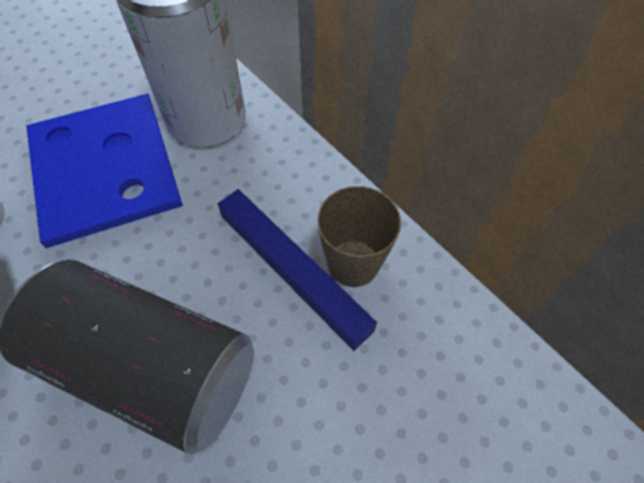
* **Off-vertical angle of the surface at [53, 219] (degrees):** 90
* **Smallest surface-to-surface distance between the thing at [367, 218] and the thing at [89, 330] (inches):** 3
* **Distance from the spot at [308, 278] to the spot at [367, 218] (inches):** 2
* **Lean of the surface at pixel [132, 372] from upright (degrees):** 67
